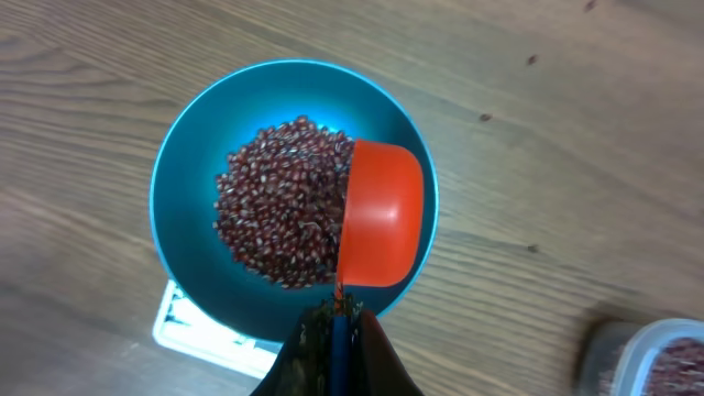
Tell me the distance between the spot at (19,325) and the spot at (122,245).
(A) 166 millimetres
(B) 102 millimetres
B
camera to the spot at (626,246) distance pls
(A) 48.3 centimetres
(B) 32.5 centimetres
B
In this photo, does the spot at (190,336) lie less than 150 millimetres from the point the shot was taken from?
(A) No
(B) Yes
A
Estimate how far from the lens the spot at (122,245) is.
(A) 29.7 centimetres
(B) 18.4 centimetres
A
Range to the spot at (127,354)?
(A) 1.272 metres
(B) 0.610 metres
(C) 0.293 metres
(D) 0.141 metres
C
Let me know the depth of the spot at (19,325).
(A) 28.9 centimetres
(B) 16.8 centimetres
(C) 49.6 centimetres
A
